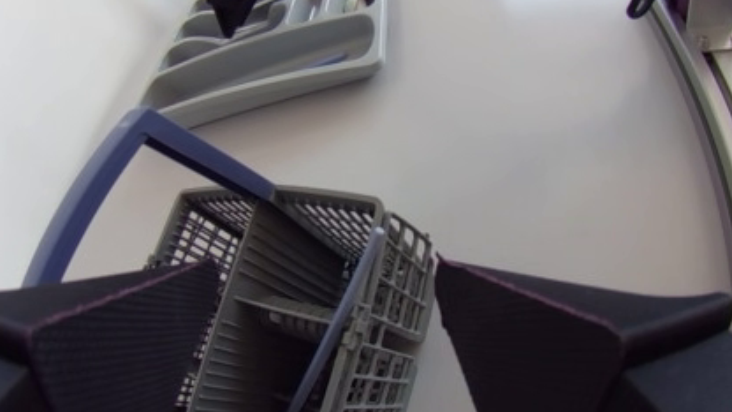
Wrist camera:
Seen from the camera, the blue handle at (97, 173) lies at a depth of 11.9cm.
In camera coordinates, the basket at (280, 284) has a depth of 22.9cm.
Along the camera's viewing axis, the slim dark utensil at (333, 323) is 16.4cm out.
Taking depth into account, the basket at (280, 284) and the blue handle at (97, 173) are 13.1cm apart.
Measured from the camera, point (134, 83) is 67.8cm away.
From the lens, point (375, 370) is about 18.0cm away.
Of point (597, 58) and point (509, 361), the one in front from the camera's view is point (509, 361).
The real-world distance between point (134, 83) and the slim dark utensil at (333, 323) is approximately 74.2cm.
